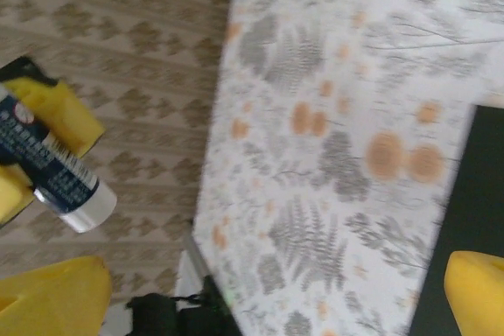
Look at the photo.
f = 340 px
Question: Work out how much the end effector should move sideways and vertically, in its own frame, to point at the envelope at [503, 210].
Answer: Shift 0.135 m right and 0.050 m down.

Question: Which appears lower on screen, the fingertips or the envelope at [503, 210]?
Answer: The fingertips are lower in the picture.

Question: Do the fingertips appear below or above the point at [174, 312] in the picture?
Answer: In the picture, the fingertips are above the point at [174, 312].

